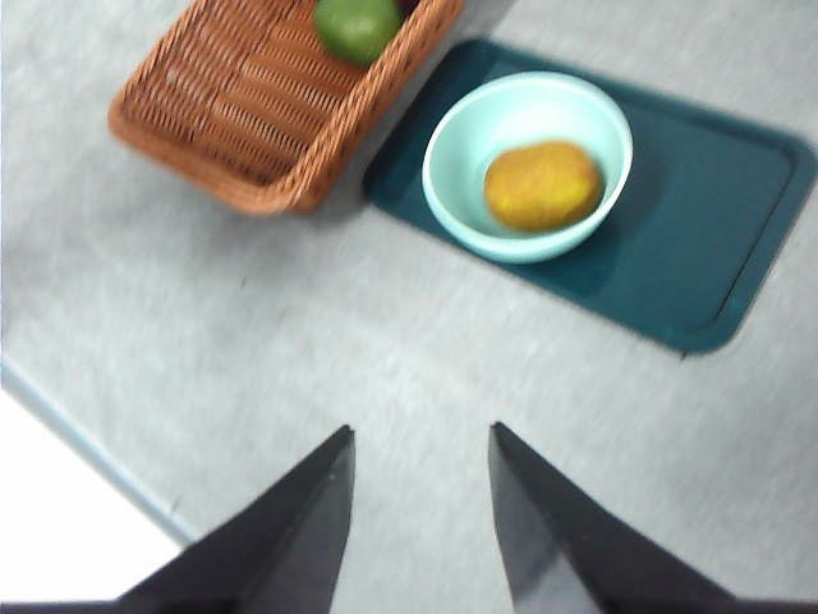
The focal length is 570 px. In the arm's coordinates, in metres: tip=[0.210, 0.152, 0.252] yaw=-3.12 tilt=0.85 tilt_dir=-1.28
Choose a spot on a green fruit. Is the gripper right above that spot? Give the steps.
Green fruit: pixel (355, 26)
Spot straight below the gripper: (531, 526)
Error right in the picture ≈ -0.093 m
Error up in the picture ≈ 0.329 m
Picture right, in the arm's axes = (cos(yaw), sin(yaw)) = (cos(-3.12), sin(-3.12)) = (-1.000, -0.022)
Picture up, in the arm's axes = (-sin(yaw), cos(yaw)) = (0.022, -1.000)
Move = error right × picture right + error up × picture up = -0.093 × (-1.000, -0.022) + 0.329 × (0.022, -1.000) = (0.100, -0.327) m
Goal = tip + move = (0.210, 0.152) + (0.100, -0.327) = (0.310, -0.175) m
Length of the move = √(0.100² + (-0.327)²) = 0.342 m
Lined up (within 0.02 m)? 0.342 ≥ 0.02, so no
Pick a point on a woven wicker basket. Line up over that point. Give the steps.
Woven wicker basket: pixel (275, 108)
Spot straight below the gripper: (531, 526)
Error right in the picture ≈ -0.179 m
Error up in the picture ≈ 0.316 m
Picture right, in the arm's axes = (cos(yaw), sin(yaw)) = (cos(-3.12), sin(-3.12)) = (-1.000, -0.022)
Picture up, in the arm's axes = (-sin(yaw), cos(yaw)) = (0.022, -1.000)
Move = error right × picture right + error up × picture up = -0.179 × (-1.000, -0.022) + 0.316 × (0.022, -1.000) = (0.186, -0.312) m
Goal = tip + move = (0.210, 0.152) + (0.186, -0.312) = (0.396, -0.160) m
Length of the move = √(0.186² + (-0.312)²) = 0.363 m
Lined up to begin with (within 0.02 m)? 0.363 ≥ 0.02, so no
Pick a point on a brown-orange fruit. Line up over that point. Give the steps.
Brown-orange fruit: pixel (543, 186)
Spot straight below the gripper: (531, 526)
Error right in the picture ≈ 0.026 m
Error up in the picture ≈ 0.186 m
Picture right, in the arm's axes = (cos(yaw), sin(yaw)) = (cos(-3.12), sin(-3.12)) = (-1.000, -0.022)
Picture up, in the arm's axes = (-sin(yaw), cos(yaw)) = (0.022, -1.000)
Move = error right × picture right + error up × picture up = 0.026 × (-1.000, -0.022) + 0.186 × (0.022, -1.000) = (-0.022, -0.187) m
Goal = tip + move = (0.210, 0.152) + (-0.022, -0.187) = (0.188, -0.035) m
Length of the move = √((-0.022)² + (-0.187)²) = 0.188 m
Lined up to begin with (within 0.02 m)? 0.188 ≥ 0.02, so no
